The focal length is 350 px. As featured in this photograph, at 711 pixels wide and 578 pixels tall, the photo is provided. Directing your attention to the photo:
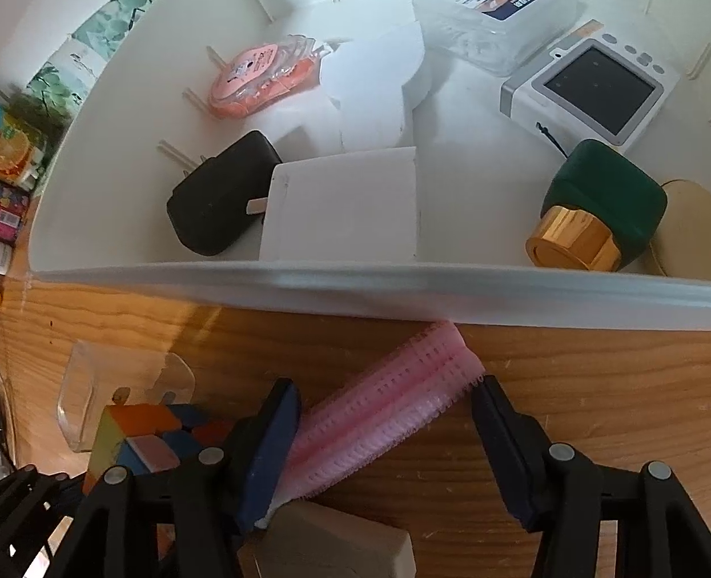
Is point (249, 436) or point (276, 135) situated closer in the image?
point (249, 436)

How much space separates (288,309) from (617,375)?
133 millimetres

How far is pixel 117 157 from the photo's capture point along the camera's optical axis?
130 mm

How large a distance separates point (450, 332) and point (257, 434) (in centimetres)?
6.6

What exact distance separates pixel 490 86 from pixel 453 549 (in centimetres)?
21.0

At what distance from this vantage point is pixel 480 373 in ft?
0.36

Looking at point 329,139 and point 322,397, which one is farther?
point 329,139

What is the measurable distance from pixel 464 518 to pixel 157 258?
18.1 centimetres

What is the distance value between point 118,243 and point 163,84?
89 millimetres

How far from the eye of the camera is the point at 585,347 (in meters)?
0.11

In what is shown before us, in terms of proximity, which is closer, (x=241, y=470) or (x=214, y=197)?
(x=241, y=470)

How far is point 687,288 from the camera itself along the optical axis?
0.112 feet

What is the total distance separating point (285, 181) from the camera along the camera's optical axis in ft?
0.41

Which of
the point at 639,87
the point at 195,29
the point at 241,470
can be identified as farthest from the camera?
the point at 195,29

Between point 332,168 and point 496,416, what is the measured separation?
98 millimetres

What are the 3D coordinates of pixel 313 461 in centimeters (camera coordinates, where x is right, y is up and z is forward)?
(-1.5, -5.8, 10.9)

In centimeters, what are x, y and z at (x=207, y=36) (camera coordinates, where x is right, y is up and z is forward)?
(-9.7, 15.6, 16.4)

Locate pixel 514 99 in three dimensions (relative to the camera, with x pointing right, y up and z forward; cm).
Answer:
(6.2, 7.7, 11.7)

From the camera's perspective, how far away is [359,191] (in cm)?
11.5

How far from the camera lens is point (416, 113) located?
15.3 centimetres

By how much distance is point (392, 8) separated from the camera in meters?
0.18

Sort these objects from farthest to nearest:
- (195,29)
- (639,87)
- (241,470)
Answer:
(195,29), (639,87), (241,470)

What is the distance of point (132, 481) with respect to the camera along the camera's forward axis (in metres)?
0.07
